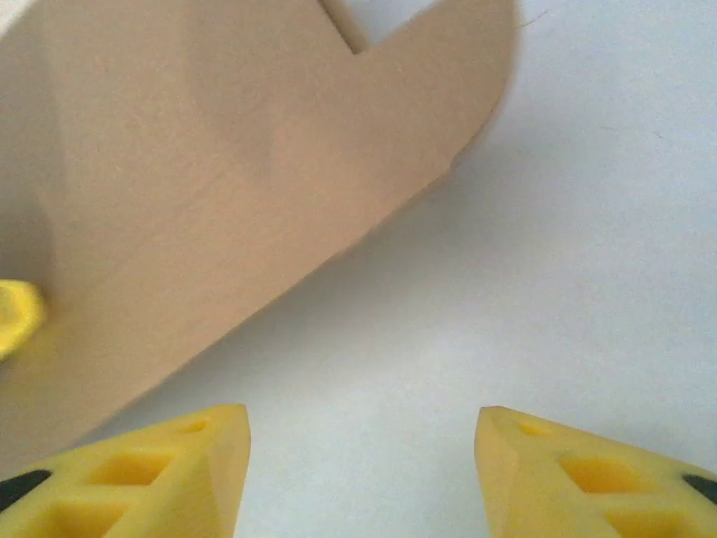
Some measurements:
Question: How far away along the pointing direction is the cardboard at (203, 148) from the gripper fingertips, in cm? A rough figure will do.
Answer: The cardboard at (203, 148): 9 cm.

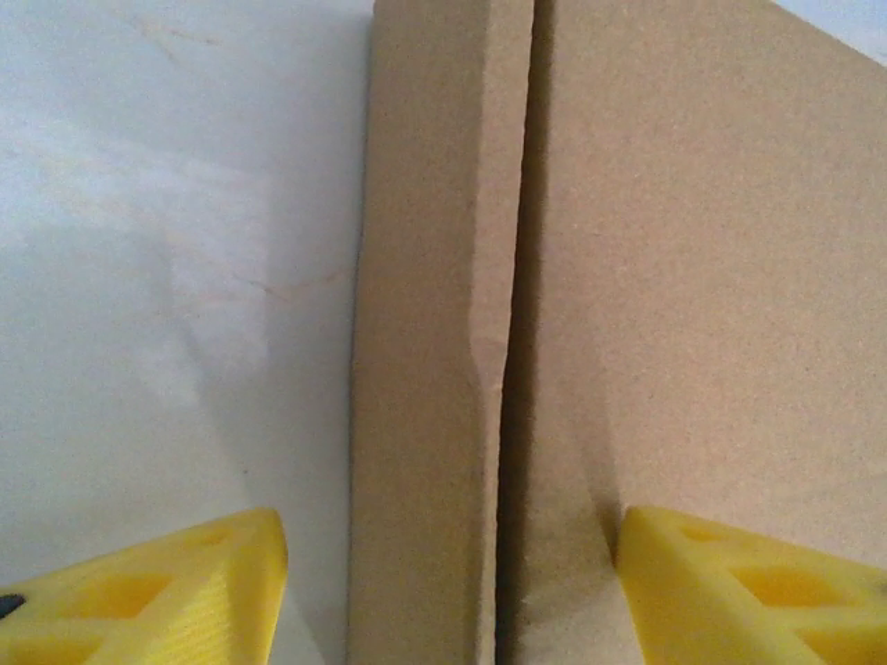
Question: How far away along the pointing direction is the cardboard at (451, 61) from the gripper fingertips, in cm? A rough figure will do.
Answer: The cardboard at (451, 61): 2 cm.

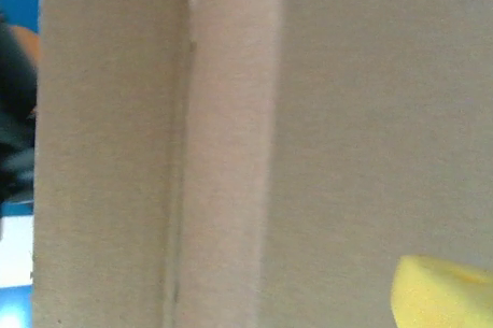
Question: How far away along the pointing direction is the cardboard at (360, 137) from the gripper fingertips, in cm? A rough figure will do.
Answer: The cardboard at (360, 137): 4 cm.

